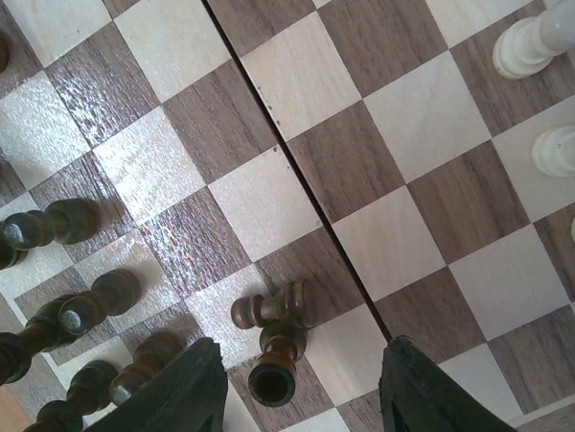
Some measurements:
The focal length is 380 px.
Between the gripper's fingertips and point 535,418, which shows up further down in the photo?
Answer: Point 535,418.
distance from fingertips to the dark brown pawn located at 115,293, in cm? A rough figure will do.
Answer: Roughly 7 cm.
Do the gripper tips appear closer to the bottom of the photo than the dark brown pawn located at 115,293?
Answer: Yes.
